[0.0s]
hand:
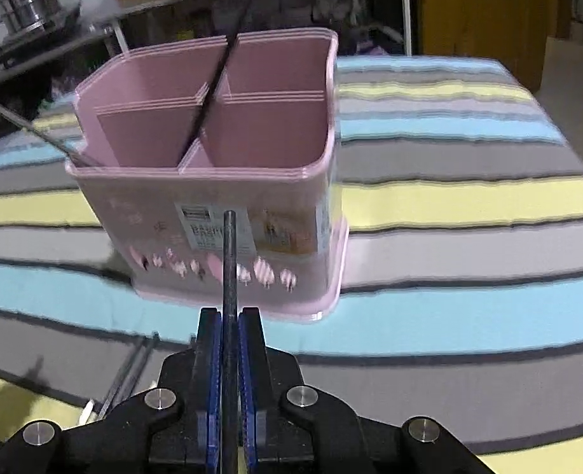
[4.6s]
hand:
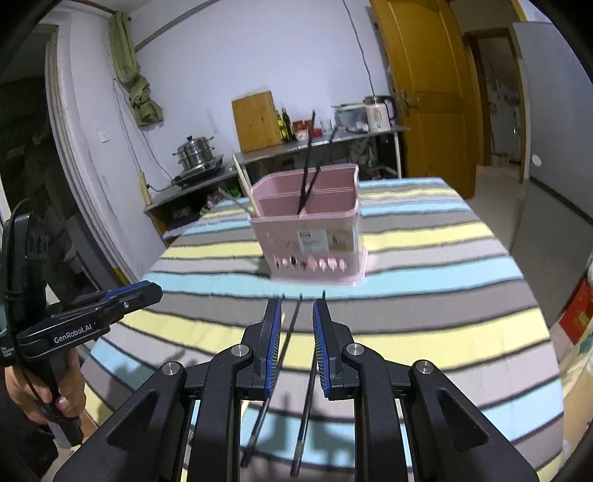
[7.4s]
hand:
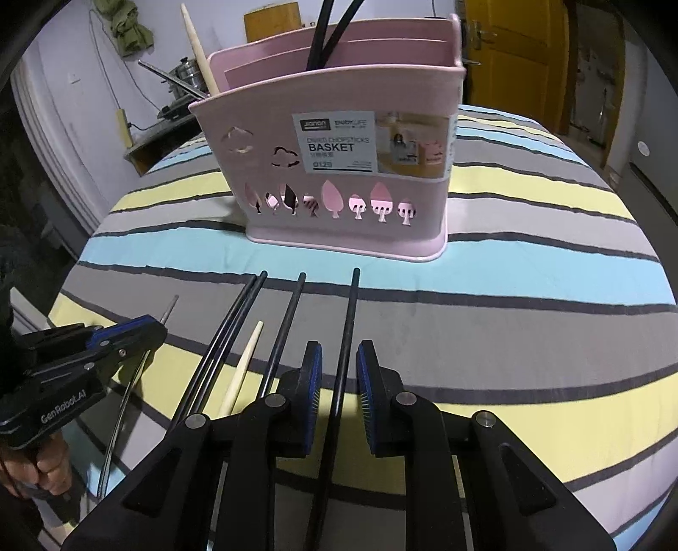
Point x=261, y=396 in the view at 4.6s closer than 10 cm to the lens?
yes
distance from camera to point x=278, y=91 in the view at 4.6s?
140.5 cm
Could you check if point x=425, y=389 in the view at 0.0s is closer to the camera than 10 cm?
no
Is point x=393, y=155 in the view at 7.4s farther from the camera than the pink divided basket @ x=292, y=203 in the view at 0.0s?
no
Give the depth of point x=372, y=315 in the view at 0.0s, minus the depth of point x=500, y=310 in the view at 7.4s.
11.0 cm
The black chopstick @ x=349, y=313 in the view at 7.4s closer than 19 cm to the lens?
yes
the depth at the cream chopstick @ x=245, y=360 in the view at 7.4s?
12.8 cm
